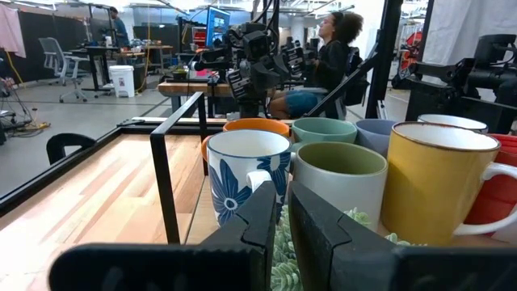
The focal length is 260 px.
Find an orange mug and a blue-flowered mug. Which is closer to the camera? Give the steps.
Orange mug: at (255, 122), depth ~ 39.0 cm
Blue-flowered mug: at (236, 179), depth ~ 23.6 cm
Compare the depths: 23.6 < 39.0
Answer: blue-flowered mug
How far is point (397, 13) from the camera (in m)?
0.661
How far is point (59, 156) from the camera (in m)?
0.599
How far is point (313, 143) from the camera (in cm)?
31.7
